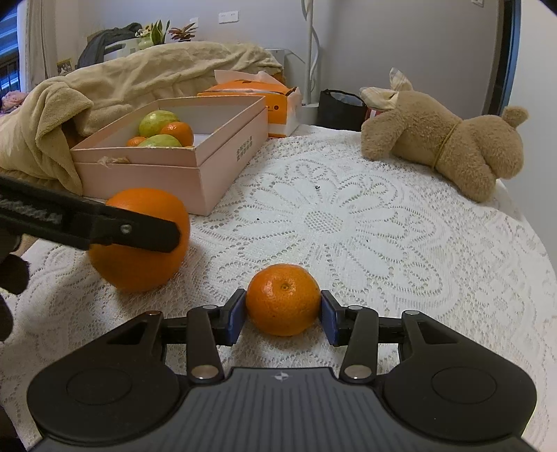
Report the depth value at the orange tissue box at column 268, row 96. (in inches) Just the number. 12.9
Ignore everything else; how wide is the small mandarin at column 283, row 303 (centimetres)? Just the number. 3.7
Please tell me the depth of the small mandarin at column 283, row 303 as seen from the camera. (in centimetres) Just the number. 11.7
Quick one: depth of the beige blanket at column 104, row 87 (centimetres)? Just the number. 28.2
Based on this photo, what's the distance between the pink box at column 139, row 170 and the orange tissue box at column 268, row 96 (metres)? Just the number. 0.212
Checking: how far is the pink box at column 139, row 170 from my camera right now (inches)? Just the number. 8.2
